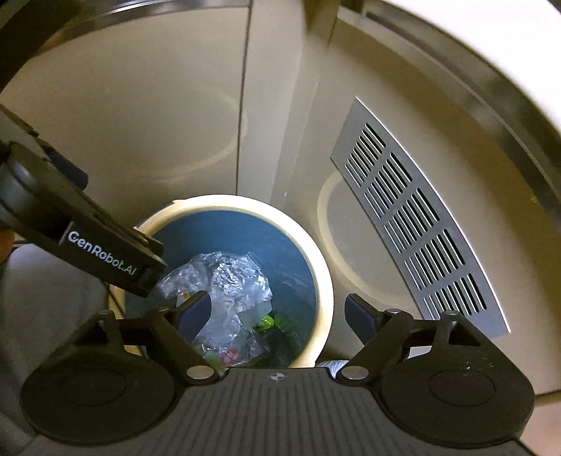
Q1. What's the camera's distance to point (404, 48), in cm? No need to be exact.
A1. 14 centimetres.

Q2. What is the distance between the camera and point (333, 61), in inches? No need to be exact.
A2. 9 inches.

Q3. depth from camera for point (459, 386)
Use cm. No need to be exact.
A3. 4 centimetres.

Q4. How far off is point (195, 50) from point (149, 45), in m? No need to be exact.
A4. 0.05 metres.

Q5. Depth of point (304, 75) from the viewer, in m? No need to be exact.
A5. 0.28 metres.

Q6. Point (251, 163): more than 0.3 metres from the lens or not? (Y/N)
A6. Y.

